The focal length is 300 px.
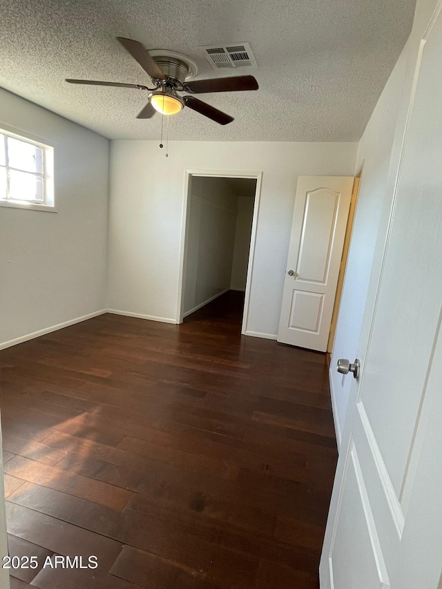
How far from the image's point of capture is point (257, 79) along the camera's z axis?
227 centimetres

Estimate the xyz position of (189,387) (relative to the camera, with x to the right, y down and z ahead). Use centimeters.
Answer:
(-29, 84, 274)

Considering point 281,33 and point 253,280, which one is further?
point 253,280

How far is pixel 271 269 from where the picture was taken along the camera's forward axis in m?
4.03

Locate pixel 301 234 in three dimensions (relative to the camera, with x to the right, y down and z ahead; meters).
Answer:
(0.99, -0.74, 3.71)

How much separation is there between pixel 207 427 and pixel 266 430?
433 millimetres

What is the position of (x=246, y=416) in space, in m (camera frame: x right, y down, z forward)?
(0.20, 0.96, 2.36)

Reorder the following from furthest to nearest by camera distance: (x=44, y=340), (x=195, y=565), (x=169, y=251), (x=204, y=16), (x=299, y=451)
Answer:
(x=169, y=251) > (x=44, y=340) > (x=299, y=451) > (x=204, y=16) > (x=195, y=565)

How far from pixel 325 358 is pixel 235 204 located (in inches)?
172

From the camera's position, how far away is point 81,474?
5.64ft

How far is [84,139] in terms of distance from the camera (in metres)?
3.85

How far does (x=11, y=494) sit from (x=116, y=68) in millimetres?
2872

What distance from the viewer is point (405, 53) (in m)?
1.69

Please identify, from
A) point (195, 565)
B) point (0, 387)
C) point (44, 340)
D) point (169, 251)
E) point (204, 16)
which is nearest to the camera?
point (195, 565)

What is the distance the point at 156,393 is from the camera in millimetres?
2602

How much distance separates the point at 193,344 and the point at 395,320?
3.16 metres

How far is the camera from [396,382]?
0.68 metres

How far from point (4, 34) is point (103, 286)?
3.17 m

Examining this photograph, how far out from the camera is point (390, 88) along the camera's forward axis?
2008 mm

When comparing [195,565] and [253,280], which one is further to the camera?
[253,280]

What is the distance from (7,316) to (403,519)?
3.71 m

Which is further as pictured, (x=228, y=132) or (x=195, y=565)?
(x=228, y=132)

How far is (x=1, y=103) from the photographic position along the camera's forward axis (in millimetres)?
2820
